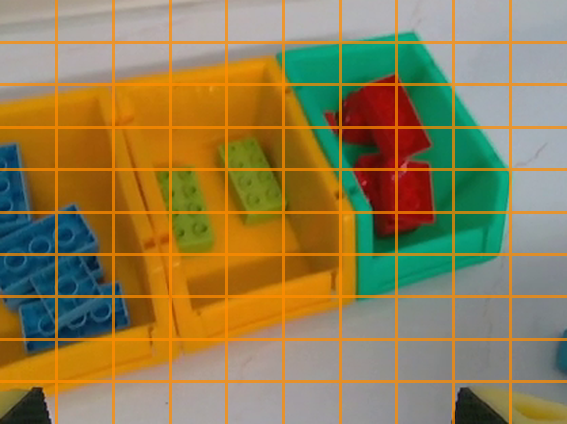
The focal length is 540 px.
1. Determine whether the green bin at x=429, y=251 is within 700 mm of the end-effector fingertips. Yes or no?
Yes
